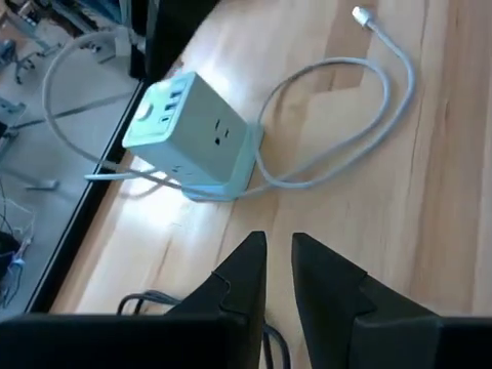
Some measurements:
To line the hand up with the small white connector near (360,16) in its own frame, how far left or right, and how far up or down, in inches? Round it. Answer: right by 4 in and up by 4 in
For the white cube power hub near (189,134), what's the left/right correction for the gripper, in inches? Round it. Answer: left by 2 in
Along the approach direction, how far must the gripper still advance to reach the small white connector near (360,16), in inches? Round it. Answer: 10 in
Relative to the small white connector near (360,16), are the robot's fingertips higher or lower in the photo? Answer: lower
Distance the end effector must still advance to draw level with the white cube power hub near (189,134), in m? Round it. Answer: 0.15 m
